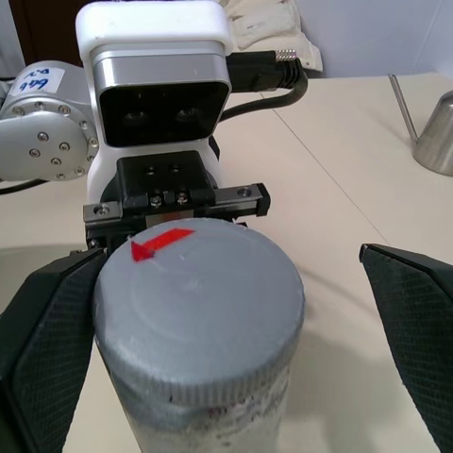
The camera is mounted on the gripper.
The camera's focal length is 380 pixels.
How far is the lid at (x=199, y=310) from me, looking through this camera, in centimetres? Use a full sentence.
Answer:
The depth of the lid at (x=199, y=310) is 7.9 cm.
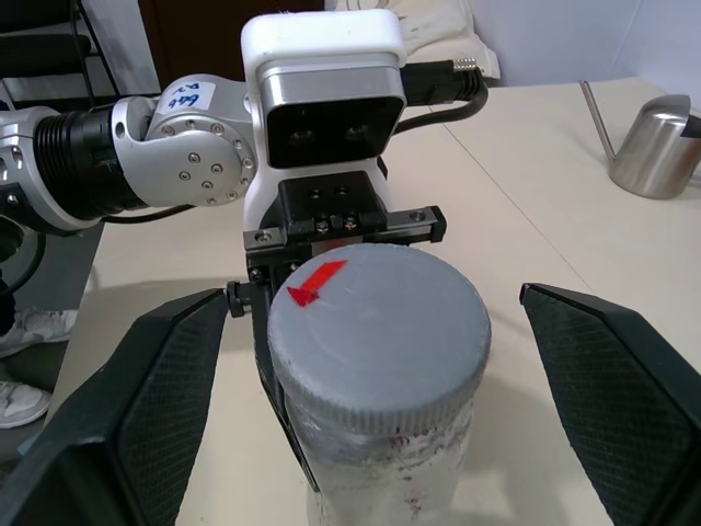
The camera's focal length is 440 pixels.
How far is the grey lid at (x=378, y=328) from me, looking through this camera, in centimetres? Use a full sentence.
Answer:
The depth of the grey lid at (x=378, y=328) is 8.8 cm.
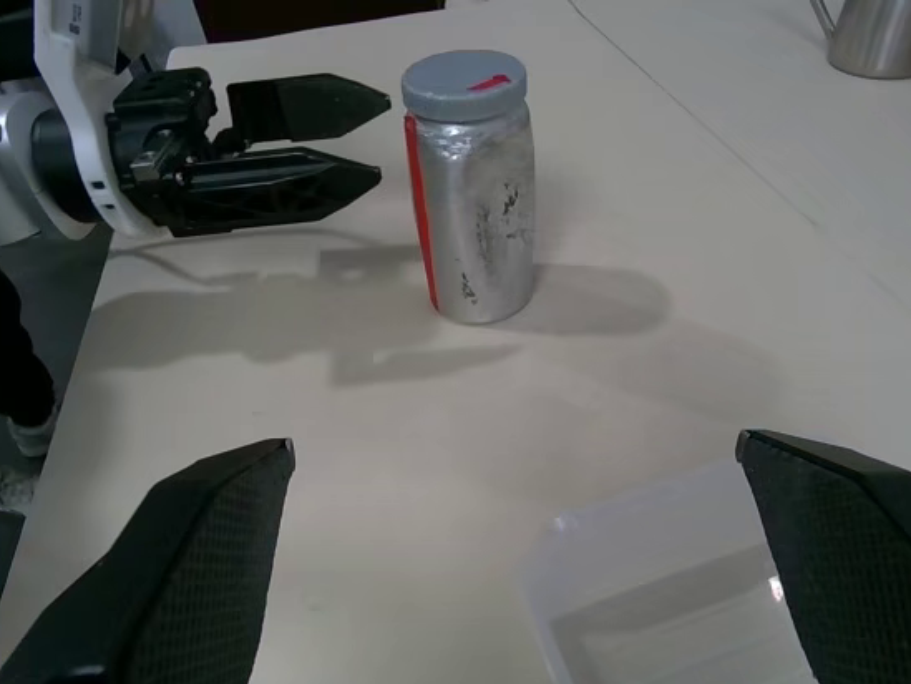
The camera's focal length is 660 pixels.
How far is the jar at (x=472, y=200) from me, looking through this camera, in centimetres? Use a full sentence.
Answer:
The depth of the jar at (x=472, y=200) is 28.6 cm.
